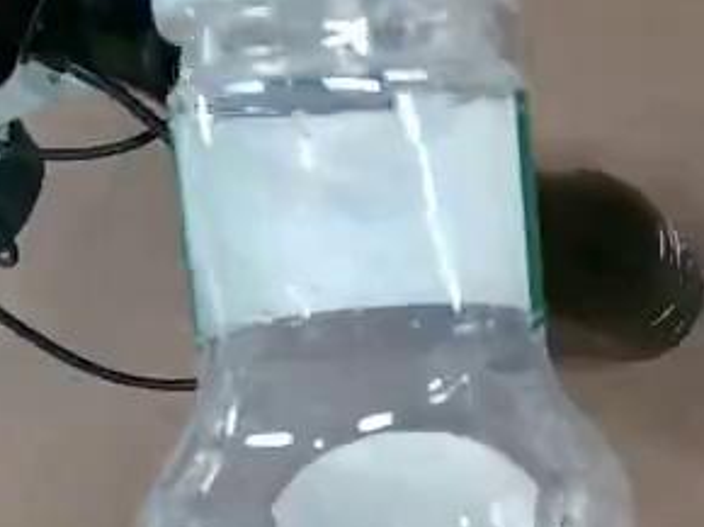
In this image, the depth of the spot at (10, 428) is roughly 33.6 inches.
In this image, the depth of the spot at (321, 268) is roughly 3.9 inches.
In this image, the depth of the spot at (547, 511) is roughly 3.8 inches.
In this image, the depth of the spot at (234, 287) is roughly 4.0 inches.
